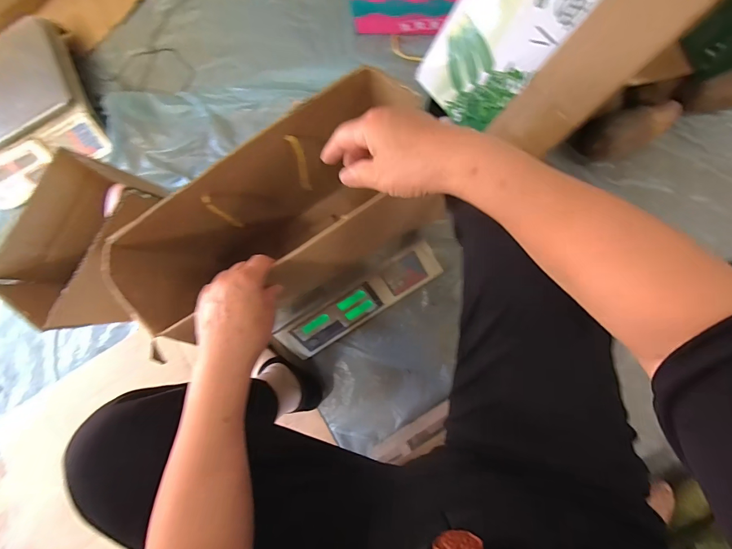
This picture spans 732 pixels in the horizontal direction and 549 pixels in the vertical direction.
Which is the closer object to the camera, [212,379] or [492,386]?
[212,379]

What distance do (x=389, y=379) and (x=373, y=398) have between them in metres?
0.052

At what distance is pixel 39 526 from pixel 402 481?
3.150ft

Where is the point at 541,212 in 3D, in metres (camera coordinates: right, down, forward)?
(0.109, -0.039, 0.222)

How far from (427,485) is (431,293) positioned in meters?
0.378

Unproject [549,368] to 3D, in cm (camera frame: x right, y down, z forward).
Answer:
(17.2, 8.9, 33.3)

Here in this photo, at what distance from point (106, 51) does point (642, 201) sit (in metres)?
1.255

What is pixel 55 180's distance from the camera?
56.8 cm

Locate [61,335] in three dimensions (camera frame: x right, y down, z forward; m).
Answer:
(-0.724, 0.146, 0.845)

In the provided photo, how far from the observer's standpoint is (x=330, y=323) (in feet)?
2.281

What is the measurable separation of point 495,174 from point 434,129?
0.055m

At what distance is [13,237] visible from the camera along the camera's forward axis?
1.840ft

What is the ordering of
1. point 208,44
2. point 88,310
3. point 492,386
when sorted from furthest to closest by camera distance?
point 208,44
point 88,310
point 492,386

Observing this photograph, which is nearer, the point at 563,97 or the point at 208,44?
the point at 563,97

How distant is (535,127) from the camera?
0.547 meters

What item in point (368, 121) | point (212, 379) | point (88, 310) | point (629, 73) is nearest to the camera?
point (368, 121)

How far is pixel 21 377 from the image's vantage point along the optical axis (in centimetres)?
85.8

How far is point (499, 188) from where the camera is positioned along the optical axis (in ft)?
0.731

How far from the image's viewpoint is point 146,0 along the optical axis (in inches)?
34.09

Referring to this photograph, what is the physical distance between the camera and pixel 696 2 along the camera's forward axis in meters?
0.387

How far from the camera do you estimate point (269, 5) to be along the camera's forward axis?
0.808 meters

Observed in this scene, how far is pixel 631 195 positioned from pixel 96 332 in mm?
1186

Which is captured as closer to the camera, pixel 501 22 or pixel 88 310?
pixel 501 22
